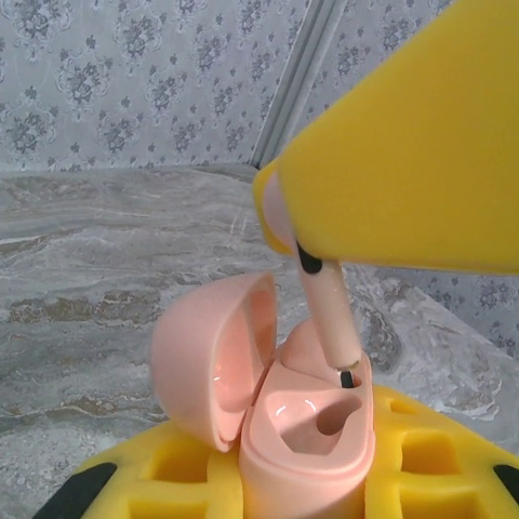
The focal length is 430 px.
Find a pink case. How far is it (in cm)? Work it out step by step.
Pixel: (266, 395)
Opposite edges: (158, 395), (372, 395)
Size in pixels = 372 - 158 = 214 px
True size: about 3.5 cm
Distance from the camera = focal length * true size / size in pixels = 430 * 3.5 / 214 = 7.0 cm
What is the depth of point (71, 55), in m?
0.471
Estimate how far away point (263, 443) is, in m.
0.060
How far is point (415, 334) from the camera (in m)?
0.530
